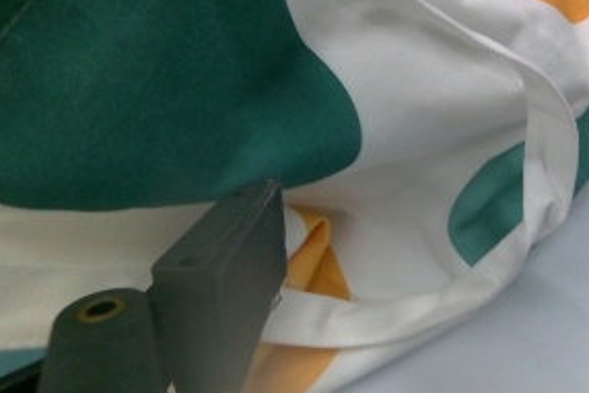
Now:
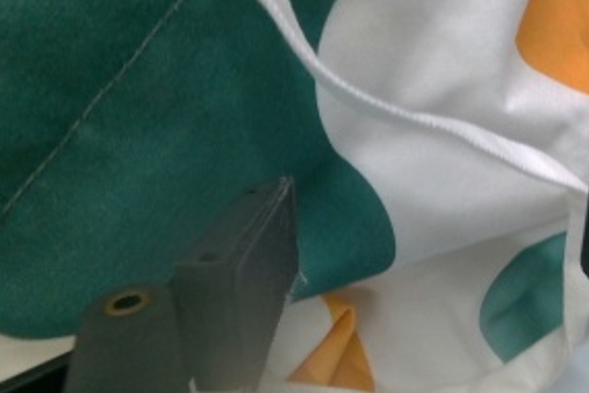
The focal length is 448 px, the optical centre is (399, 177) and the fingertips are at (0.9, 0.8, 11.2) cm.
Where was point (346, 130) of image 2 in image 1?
[312, 19]
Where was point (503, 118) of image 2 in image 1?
[461, 10]
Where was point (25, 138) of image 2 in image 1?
out of view
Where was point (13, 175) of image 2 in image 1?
out of view
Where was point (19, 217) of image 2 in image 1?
out of view
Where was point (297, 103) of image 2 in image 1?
out of view
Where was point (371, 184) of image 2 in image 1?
[337, 75]
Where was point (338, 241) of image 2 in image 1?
[306, 129]
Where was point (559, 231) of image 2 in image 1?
[520, 141]
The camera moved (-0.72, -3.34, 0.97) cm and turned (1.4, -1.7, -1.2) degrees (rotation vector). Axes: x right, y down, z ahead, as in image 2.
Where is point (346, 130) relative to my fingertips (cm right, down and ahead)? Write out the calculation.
Same point in image 1: (312, 19)
Lens distortion: small
With the camera's turn undone = (312, 19) rotated by (-1.4, 1.7, 1.2) degrees = (330, 30)
Parallax in y = 30 - 130 = -100 px
Pixels from centre = 30 - 177 = -147 px
Depth = (focal length × move down - pixels from centre × move ahead) / parallax = (448 × (-3.34) - (-147) × 0.97) / (-100) = (-1496.32 - (-142.59)) / (-100) = -1353.73 / (-100) = 13.5 cm
Right of the camera = (x - centre x) × depth / focal length = (346 - 399) × 13.5 / 448 = -1.6 cm
Down from the camera = (y - centre y) × depth / focal length = (130 - 177) × 13.5 / 448 = -1.4 cm
Offset = (right, down, depth) - fingertips = (-1.6, -1.4, 13.5) - (0.9, 0.8, 11.2) = (-2.5, -2.2, 2.3) cm
Between the fingers? no
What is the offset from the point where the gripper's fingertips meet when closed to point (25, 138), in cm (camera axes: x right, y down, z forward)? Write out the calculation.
Same point in image 1: out of view, so can't triangulate
Estimated depth ≈ 9.3 cm
Right of the camera = (x - centre x) × depth / focal length = (25 - 399) × 9.3 / 448 = -7.8 cm
Down from the camera = (y - centre y) × depth / focal length = (138 - 177) × 9.3 / 448 = -0.8 cm
Offset = (right, down, depth) - fingertips = (-7.8, -0.8, 9.3) - (0.9, 0.8, 11.2) = (-8.7, -1.6, -1.9) cm
Between the fingers? no
